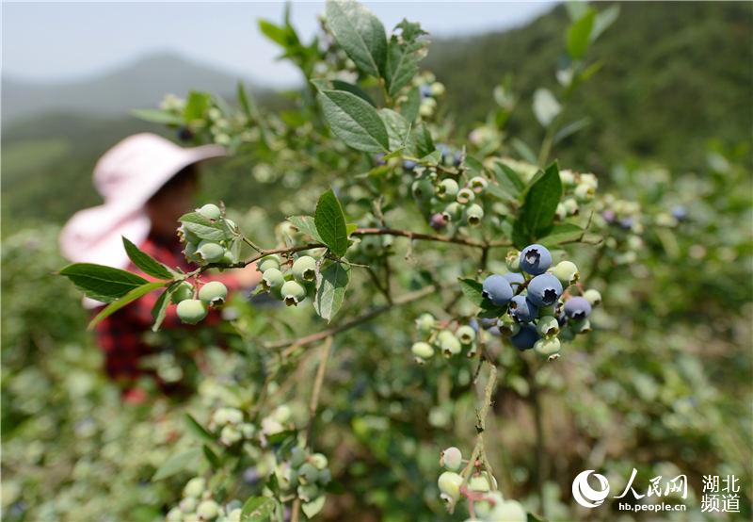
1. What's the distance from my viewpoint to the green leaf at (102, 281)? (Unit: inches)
Approximately 10 inches.
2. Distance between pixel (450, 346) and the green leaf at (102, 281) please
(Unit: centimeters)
roughly 18 centimeters
